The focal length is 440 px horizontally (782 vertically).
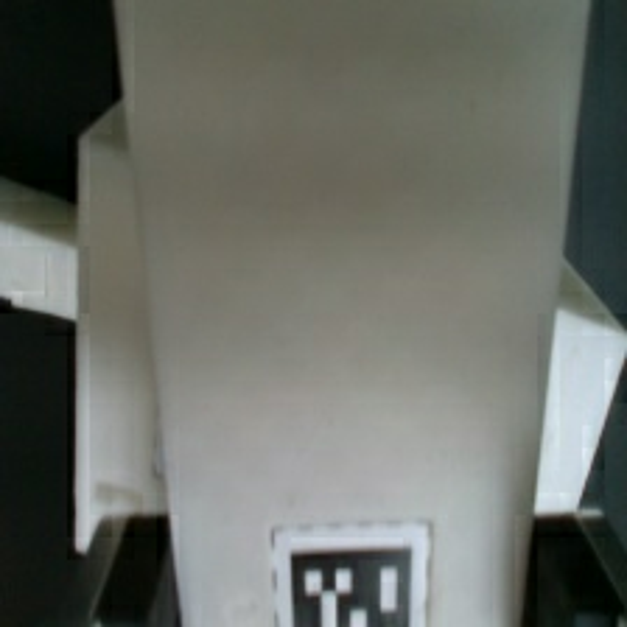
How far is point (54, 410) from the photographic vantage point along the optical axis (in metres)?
0.24

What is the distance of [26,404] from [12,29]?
0.11 metres

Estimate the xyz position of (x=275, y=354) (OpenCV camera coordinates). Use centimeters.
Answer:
(-0.6, 0.4, 6.3)

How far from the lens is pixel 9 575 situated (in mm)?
260

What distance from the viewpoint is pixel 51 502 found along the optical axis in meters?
0.25

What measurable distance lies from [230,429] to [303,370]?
0.01 metres

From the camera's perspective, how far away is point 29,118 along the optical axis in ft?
0.69

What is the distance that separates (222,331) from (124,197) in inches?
1.74

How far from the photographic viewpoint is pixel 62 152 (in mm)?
216

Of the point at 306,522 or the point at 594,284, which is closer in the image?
the point at 306,522

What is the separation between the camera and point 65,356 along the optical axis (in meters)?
0.23

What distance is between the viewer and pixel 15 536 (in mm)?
254

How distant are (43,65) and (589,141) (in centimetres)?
26.9

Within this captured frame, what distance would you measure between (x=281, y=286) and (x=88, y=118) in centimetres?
19.1

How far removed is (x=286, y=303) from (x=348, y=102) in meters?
0.02

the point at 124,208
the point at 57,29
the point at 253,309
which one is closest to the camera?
the point at 253,309

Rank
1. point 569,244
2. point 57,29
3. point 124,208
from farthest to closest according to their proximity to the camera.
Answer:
1. point 569,244
2. point 57,29
3. point 124,208

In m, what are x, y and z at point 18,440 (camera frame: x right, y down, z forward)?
(-0.162, 0.040, 0.240)

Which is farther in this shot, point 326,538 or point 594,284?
point 594,284

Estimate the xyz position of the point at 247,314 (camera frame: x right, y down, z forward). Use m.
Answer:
(-0.010, 0.001, 0.062)

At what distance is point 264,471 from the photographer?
0.220ft

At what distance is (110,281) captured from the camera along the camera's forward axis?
0.10 meters

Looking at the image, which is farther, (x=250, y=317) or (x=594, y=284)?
(x=594, y=284)
